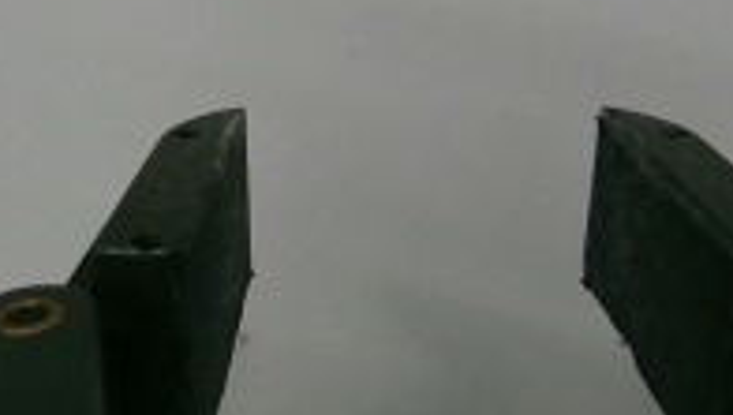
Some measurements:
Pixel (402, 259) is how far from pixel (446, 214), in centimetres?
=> Approx. 1.2 centimetres
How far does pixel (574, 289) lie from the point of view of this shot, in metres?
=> Approx. 0.136 metres
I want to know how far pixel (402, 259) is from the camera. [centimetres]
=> Approx. 13.8 centimetres
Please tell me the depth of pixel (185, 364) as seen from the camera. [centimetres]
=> Approx. 7.2 centimetres
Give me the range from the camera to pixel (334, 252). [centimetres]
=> Approx. 13.9 centimetres
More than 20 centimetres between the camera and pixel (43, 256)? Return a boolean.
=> False
